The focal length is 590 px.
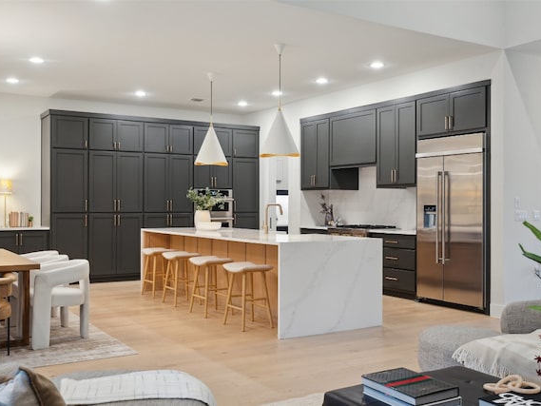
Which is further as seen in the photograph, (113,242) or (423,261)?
(113,242)

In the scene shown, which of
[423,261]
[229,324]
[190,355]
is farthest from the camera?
[423,261]

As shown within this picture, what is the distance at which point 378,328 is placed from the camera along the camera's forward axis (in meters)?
5.39

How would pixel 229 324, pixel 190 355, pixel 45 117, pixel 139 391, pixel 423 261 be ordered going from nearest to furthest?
pixel 139 391 → pixel 190 355 → pixel 229 324 → pixel 423 261 → pixel 45 117

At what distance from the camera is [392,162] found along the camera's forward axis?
731cm

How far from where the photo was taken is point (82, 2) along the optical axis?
4.71m

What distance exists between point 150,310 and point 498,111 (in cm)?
423

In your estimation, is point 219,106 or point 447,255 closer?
point 447,255

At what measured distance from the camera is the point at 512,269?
6036mm

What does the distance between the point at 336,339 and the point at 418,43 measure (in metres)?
3.06

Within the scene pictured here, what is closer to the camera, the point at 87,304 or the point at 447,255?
the point at 87,304

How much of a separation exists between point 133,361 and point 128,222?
4.85m

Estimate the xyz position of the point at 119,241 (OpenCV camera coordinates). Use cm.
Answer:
(-226, 58, 879)

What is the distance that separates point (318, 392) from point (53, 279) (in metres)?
2.36

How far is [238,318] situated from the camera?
5899mm

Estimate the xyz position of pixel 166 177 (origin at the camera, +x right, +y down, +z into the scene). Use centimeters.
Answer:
(-163, -40, 922)

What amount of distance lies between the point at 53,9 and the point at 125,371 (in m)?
3.61

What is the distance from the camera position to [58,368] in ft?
13.5

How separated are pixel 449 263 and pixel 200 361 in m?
3.35

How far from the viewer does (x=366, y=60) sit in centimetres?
657

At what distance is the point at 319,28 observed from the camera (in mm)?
5362

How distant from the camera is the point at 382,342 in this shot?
4844 mm

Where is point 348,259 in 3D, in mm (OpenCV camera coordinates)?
(712, 512, 5335)
